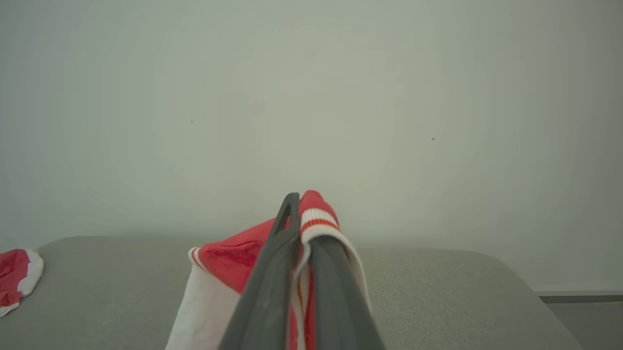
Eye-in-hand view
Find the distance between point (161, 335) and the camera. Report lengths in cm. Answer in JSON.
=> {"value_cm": 31.5}
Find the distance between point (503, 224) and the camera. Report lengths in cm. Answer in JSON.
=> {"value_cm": 63.5}
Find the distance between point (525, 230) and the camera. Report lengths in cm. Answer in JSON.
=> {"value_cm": 63.8}
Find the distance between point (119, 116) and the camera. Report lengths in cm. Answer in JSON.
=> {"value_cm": 58.8}
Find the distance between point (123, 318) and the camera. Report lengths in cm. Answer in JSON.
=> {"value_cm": 33.6}
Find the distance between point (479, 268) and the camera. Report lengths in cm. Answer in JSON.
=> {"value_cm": 44.1}
